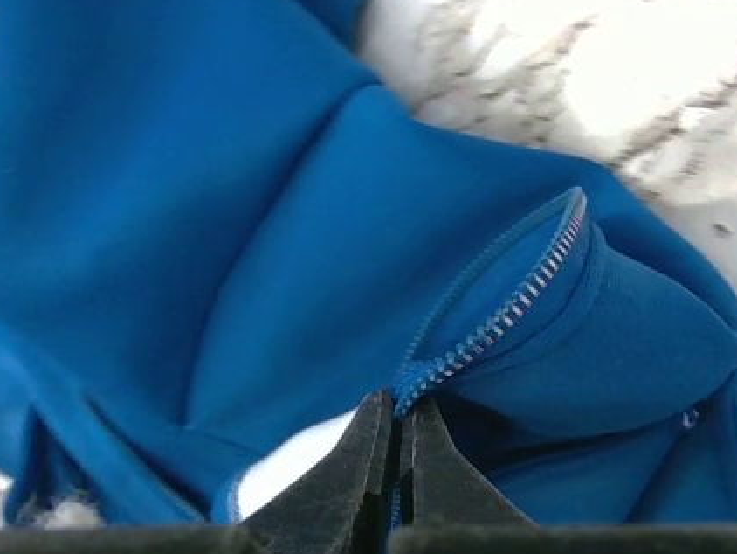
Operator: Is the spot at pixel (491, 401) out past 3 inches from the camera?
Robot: Yes
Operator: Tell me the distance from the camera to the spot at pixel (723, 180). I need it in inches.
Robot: Close to 8.1 inches.
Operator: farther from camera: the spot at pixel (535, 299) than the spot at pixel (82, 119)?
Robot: No
